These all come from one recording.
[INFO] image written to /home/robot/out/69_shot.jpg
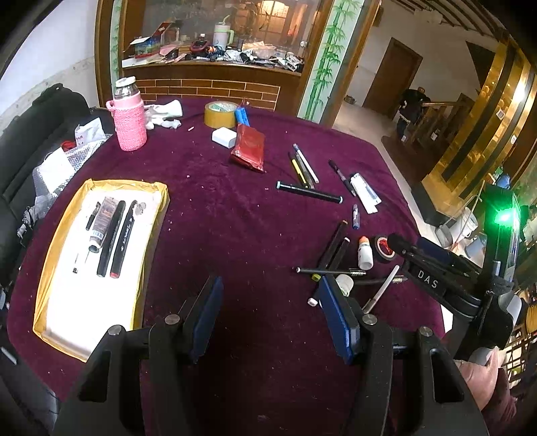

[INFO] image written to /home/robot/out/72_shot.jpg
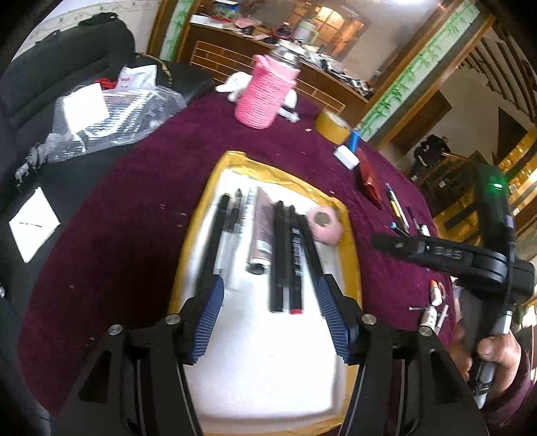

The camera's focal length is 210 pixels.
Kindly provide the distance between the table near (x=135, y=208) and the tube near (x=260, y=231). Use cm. Just about 14 cm.
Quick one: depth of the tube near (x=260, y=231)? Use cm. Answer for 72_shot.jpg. Estimated at 22 cm.
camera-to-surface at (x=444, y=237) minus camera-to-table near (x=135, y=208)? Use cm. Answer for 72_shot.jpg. Around 148 cm, I think.
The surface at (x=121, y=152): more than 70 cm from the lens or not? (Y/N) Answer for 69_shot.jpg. N.
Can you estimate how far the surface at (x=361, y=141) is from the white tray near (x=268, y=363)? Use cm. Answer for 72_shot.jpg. Close to 71 cm.
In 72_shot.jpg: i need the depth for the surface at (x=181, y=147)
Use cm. Roughly 26 cm.
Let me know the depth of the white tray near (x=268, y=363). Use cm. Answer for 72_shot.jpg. It's about 17 cm away.
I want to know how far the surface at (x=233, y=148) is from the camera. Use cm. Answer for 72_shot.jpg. It's 31 cm away.
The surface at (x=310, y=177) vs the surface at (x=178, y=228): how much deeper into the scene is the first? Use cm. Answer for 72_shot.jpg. Approximately 15 cm.
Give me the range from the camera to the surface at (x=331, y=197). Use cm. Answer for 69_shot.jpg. I'd say 42 cm.
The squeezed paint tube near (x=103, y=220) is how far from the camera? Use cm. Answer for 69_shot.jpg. Its depth is about 26 cm.
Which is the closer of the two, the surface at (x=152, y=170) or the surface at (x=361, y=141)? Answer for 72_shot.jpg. That's the surface at (x=152, y=170).
